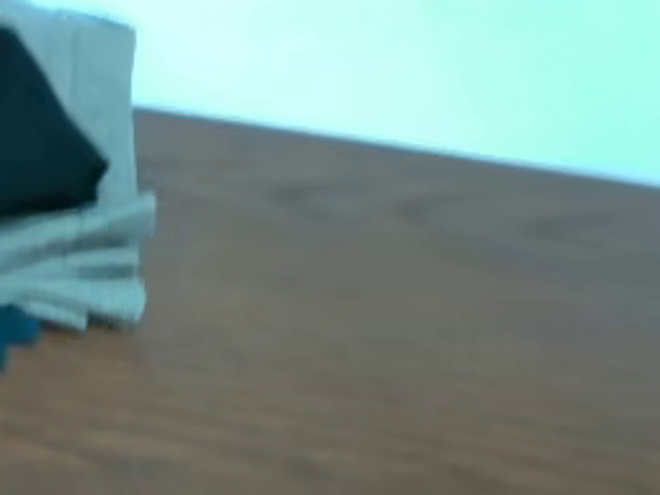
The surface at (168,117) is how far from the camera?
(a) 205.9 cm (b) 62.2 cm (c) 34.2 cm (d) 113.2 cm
(b) 62.2 cm
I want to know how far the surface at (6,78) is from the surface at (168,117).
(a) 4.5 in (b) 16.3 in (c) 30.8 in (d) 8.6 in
(d) 8.6 in
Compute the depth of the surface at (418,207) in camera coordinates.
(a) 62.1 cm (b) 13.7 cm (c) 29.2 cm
(a) 62.1 cm
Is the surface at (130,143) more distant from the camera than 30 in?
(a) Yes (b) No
(b) No
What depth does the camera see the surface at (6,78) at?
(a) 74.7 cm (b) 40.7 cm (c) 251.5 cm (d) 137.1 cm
(b) 40.7 cm
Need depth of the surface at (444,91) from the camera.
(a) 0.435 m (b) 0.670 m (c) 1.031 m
(b) 0.670 m
